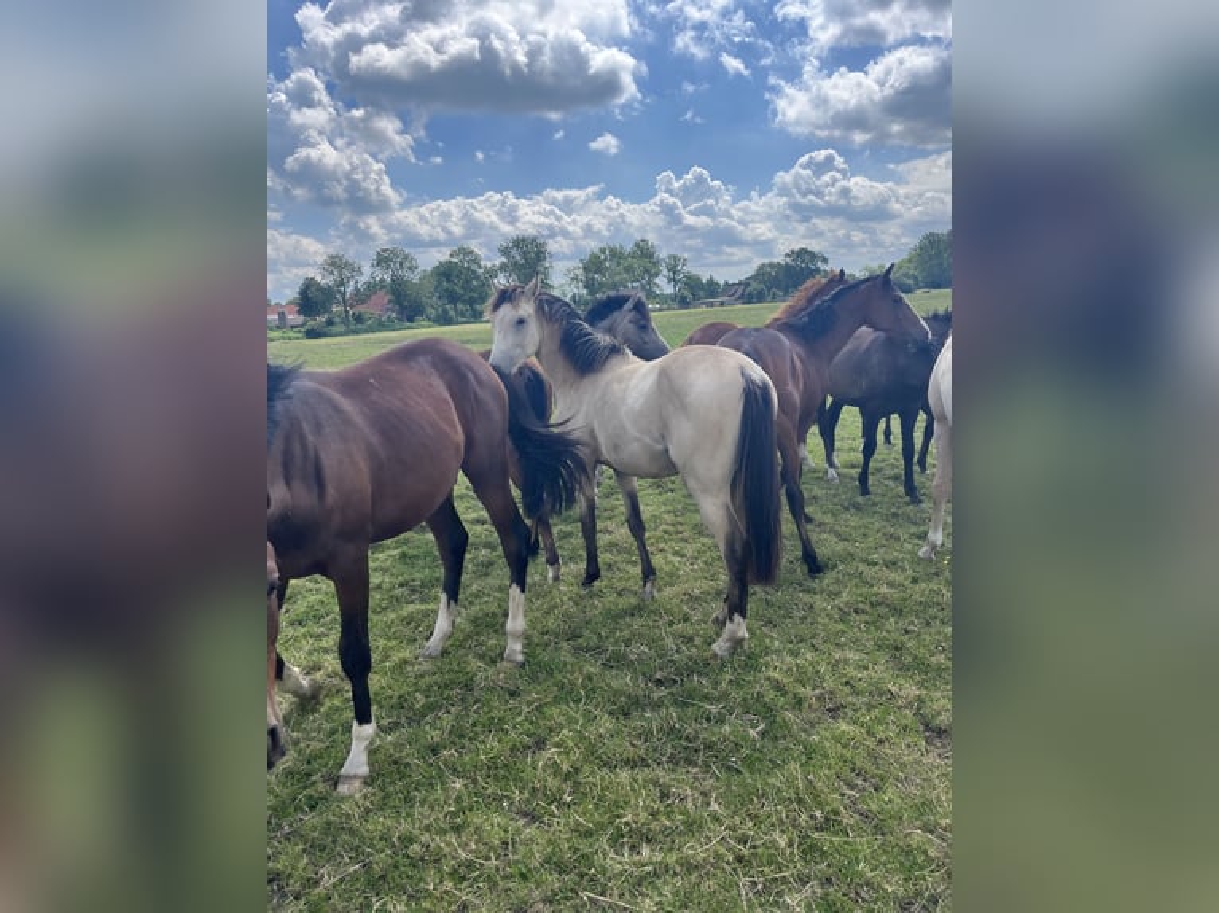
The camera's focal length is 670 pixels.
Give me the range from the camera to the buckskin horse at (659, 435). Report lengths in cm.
266.9
